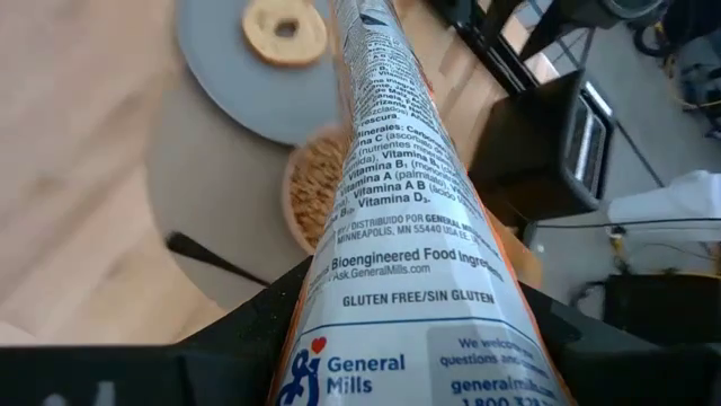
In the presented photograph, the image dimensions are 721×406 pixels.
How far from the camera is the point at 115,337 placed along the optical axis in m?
0.337

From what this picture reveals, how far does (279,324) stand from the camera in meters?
0.066

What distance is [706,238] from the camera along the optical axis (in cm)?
228.1

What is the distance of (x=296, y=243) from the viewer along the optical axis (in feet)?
1.449

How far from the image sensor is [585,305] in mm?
2273

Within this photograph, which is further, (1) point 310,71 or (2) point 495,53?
(2) point 495,53

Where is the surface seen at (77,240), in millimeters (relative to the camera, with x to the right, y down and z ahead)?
(-256, 31, 331)

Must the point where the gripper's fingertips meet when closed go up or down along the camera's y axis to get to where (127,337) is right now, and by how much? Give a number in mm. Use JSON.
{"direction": "down", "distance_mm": 106}

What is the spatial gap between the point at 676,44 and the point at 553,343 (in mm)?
4675

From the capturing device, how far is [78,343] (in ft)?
1.058

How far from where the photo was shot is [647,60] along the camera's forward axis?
3.482m

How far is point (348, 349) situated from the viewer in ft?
0.188

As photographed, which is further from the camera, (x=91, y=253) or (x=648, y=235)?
(x=648, y=235)

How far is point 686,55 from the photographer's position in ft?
12.363

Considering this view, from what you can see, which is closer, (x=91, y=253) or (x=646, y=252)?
(x=91, y=253)

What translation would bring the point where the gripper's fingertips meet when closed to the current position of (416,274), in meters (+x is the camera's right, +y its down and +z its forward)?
(0.000, -0.007, -0.045)

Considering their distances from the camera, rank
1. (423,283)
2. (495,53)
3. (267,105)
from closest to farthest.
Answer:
(423,283) < (267,105) < (495,53)

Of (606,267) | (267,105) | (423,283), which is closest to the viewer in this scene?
(423,283)

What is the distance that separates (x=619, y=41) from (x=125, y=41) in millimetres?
4051

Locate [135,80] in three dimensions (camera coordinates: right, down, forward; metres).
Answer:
(-0.229, -0.130, 0.375)

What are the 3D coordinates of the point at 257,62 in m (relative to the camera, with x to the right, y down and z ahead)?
(-0.120, -0.173, 0.439)

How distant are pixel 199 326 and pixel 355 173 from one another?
13.98 inches

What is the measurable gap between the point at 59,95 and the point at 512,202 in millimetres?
575

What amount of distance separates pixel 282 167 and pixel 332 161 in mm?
68

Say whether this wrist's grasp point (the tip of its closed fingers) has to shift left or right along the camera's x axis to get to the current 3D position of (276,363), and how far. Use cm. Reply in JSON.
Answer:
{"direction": "left", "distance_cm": 2.5}

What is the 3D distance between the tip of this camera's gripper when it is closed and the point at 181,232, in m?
0.330

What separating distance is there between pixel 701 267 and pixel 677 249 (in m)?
0.185
